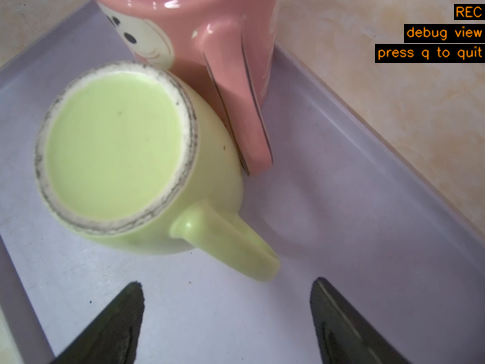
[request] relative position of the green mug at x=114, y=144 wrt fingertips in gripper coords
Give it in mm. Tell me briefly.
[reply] 39 mm to the left, 59 mm up and 10 mm forward to get there.
